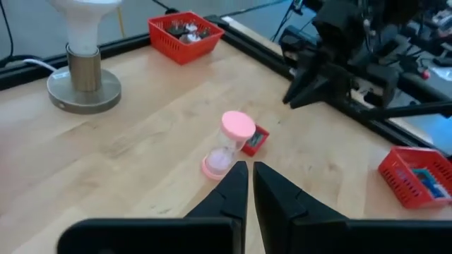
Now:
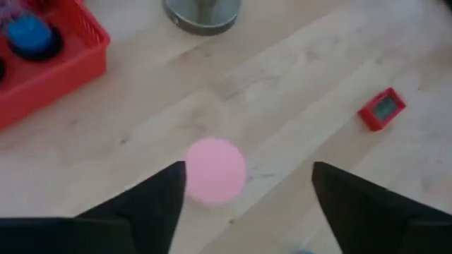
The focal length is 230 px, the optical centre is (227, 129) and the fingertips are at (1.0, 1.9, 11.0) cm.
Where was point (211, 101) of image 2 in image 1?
[100, 162]
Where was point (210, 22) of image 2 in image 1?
[97, 102]
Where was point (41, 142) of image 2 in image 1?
out of view
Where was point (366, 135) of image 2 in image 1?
[246, 159]
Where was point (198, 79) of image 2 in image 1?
[86, 146]
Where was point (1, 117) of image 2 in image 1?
out of view
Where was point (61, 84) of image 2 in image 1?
out of view
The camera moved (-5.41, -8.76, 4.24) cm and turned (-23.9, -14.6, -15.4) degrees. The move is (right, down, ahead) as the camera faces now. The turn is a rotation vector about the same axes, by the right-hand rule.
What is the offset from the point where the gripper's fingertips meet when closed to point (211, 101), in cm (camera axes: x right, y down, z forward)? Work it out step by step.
In image 1: (100, 162)
Lens distortion: small
Corrected for the turn = (100, 162) rotated by (23.9, 14.6, 15.4) degrees = (173, 40)
Shift in y = 40 − 101 = -61 px
Pixels from centre = 40 − 129 = -89 px
Depth = (focal length × move down − pixels from centre × move ahead) ÷ shift = (230 × (-8.76) − (-89) × 4.24) ÷ (-61) = (-2014.8 − (-377.36)) ÷ (-61) = -1637.44 ÷ (-61) = 26.8 cm
Right of the camera = (x − centre x) × depth ÷ focal length = (211 − 227) × 26.8 ÷ 230 = -1.9 cm
Down from the camera = (y − centre y) × depth ÷ focal length = (101 − 129) × 26.8 ÷ 230 = -3.3 cm
Offset = (right, down, depth) − fingertips = (-1.9, -3.3, 26.8) − (1.0, 1.9, 11.0) = (-2.9, -5.2, 15.8) cm
If I closed now, would that point be between the fingertips? no
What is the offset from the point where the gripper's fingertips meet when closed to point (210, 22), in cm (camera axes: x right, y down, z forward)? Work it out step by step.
In image 1: (97, 102)
Lens distortion: small
Corrected for the turn = (97, 102) rotated by (23.9, 14.6, 15.4) degrees = (176, -28)
Shift in y = -28 − 22 = -50 px
Pixels from centre = -28 − 129 = -157 px
Depth = (focal length × move down − pixels from centre × move ahead) ÷ shift = (230 × (-8.76) − (-157) × 4.24) ÷ (-50) = (-2014.8 − (-665.68)) ÷ (-50) = -1349.12 ÷ (-50) = 27.0 cm
Right of the camera = (x − centre x) × depth ÷ focal length = (210 − 227) × 27.0 ÷ 230 = -2.0 cm
Down from the camera = (y − centre y) × depth ÷ focal length = (22 − 129) × 27.0 ÷ 230 = -12.6 cm
Offset = (right, down, depth) − fingertips = (-2.0, -12.6, 27.0) − (1.0, 1.9, 11.0) = (-3.0, -14.5, 16.0) cm
If I closed now, would that point be between the fingertips? no
